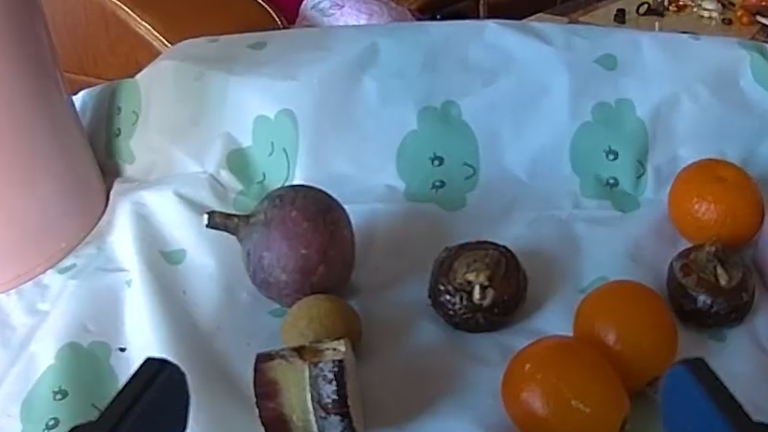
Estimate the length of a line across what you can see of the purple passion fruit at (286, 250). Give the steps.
Actual size ≈ 4.4 cm
Edge pixels: (244, 265), (352, 227)
Apparent size = √((352 - 244)² + (265 - 227)²) = 114 px
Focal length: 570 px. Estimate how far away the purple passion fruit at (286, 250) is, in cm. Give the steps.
Depth = focal length · actual size / apparent size = 570 · 4.4 / 114 = 22.0 cm
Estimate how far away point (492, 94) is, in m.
0.309
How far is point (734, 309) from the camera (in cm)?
19.5
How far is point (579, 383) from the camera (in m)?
0.157
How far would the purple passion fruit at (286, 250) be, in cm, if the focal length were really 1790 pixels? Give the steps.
Depth = focal length · actual size / apparent size = 1790 · 4.4 / 114 = 69.1 cm
